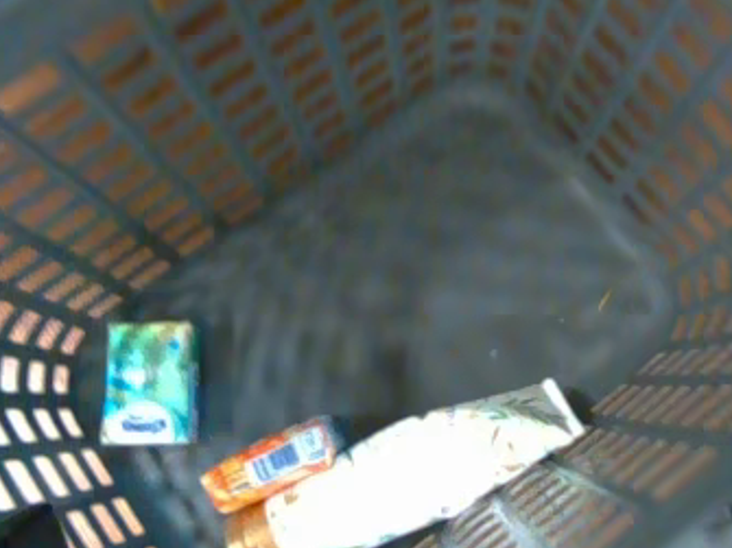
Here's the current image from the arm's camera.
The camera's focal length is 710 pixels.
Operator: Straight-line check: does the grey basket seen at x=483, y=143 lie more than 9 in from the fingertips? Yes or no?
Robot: Yes
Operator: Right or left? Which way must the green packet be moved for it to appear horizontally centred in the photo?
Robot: right
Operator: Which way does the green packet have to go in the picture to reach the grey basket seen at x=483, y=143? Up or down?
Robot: up
